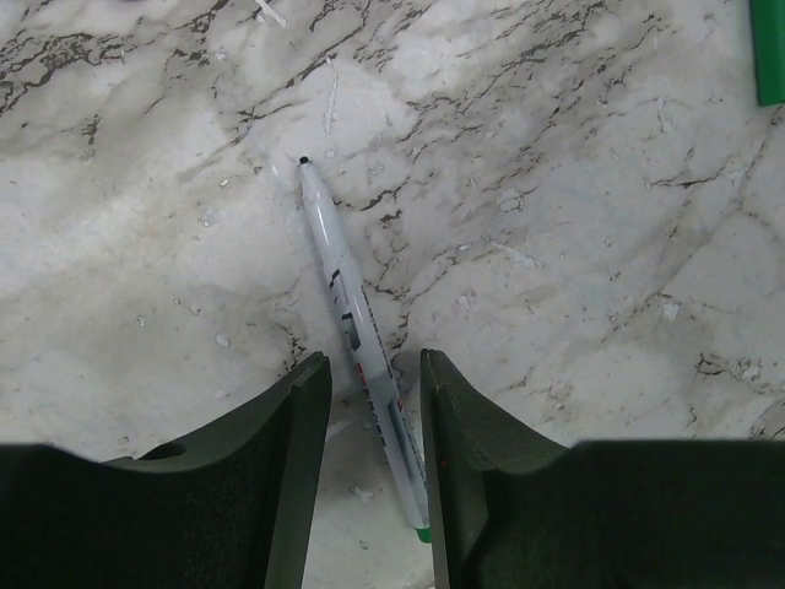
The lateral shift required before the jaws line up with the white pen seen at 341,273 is 0.9 cm to the left.
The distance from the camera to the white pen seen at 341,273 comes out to 14.2 cm.
